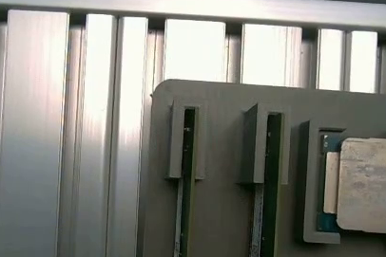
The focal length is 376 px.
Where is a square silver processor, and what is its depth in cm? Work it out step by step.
Pixel: (380, 185)
Edge pixels: (380, 233), (384, 138)
Apparent size = √((384 − 380)² + (233 − 138)²) = 95 px
Physical size ≈ 4.4 cm
Distance = focal length × physical size ÷ apparent size = 376 × 4.4 ÷ 95 = 17.4 cm
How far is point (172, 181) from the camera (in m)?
0.18
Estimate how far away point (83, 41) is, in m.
0.19
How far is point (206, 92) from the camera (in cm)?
18.4
